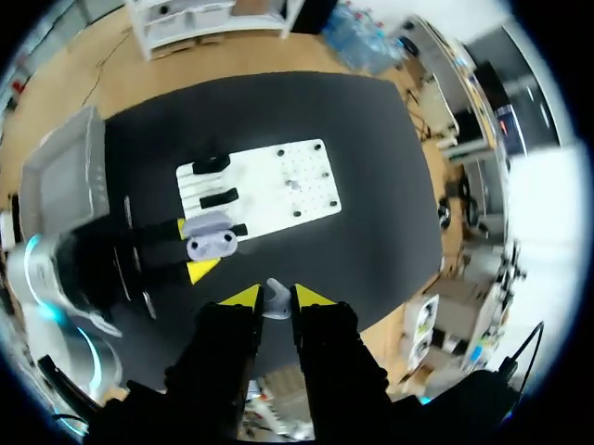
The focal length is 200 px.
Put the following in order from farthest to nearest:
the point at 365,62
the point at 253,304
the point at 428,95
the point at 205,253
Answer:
1. the point at 365,62
2. the point at 428,95
3. the point at 205,253
4. the point at 253,304

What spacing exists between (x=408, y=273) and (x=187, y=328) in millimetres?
569

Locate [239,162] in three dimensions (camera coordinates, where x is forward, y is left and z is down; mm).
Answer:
(344, 82, -98)

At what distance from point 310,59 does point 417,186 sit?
1.43 m

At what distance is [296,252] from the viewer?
14.77 inches

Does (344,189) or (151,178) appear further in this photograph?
(344,189)

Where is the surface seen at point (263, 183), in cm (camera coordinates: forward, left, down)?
(35.4, 4.0, -6.1)

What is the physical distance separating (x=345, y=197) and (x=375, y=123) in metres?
0.23

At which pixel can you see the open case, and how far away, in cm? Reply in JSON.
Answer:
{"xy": [213, 239], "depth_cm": 17.5}

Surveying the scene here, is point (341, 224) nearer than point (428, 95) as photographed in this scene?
Yes

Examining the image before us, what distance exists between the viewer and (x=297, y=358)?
1.217 ft

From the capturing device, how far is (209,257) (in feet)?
0.57

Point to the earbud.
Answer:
(276, 298)

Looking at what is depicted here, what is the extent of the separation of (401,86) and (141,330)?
253.0 centimetres

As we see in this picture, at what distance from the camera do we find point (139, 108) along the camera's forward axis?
29.1 centimetres

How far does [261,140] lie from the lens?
1.184 feet

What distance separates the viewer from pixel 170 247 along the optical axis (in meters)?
0.31

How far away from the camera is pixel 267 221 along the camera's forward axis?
0.35 metres

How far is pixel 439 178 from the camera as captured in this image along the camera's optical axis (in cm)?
156.8
